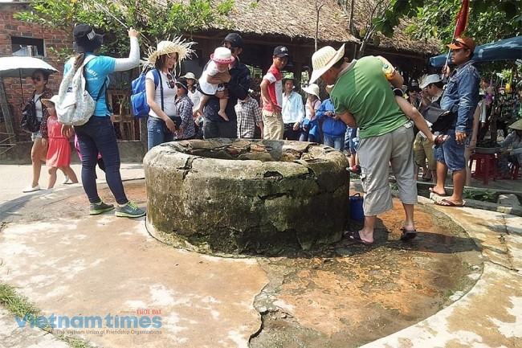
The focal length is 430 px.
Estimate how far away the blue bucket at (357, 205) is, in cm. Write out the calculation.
Edge pixels: (355, 193), (357, 221)
True size ≈ 26.2 cm
Size in the image = sqrt((357 - 355)^2 + (221 - 193)^2) = 28 px
Depth = focal length * true size / size in the image = 430 * 26.2 / 28 = 402.4 cm
